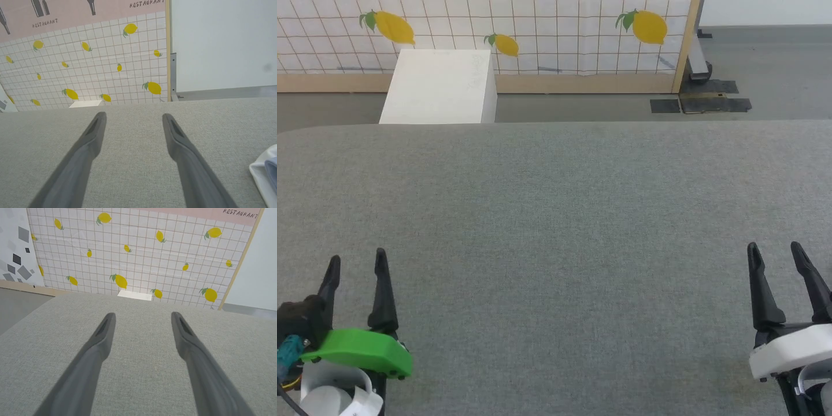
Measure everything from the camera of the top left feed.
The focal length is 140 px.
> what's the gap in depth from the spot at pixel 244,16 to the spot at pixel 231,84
208 mm
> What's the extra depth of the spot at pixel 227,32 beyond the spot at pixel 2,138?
558 mm
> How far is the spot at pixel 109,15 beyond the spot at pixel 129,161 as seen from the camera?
511 mm
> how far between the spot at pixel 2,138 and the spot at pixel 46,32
733 mm
